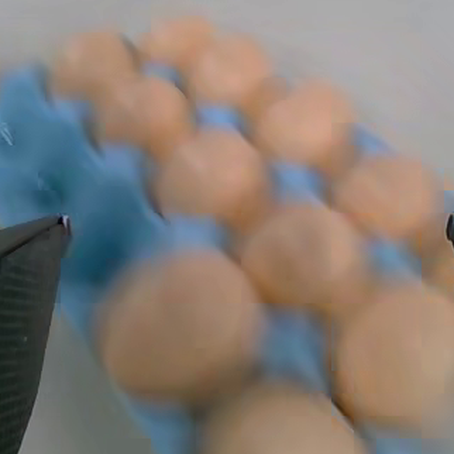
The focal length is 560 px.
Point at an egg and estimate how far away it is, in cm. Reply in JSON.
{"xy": [179, 330], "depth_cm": 15.8}
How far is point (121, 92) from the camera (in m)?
0.23
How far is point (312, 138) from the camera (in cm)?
22.8
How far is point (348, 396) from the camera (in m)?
0.15
